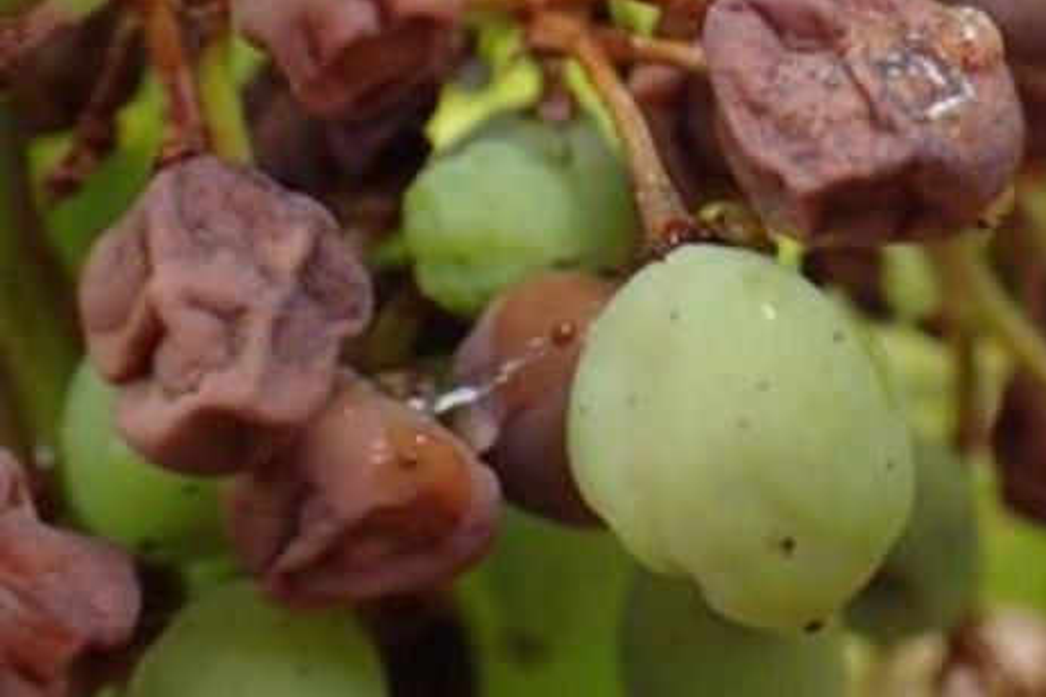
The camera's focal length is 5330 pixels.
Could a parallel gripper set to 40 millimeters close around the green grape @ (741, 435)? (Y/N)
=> Y.
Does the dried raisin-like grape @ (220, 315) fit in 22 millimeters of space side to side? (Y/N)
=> Y.
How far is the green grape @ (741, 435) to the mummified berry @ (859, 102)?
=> The distance separating the green grape @ (741, 435) and the mummified berry @ (859, 102) is roughly 13 millimeters.
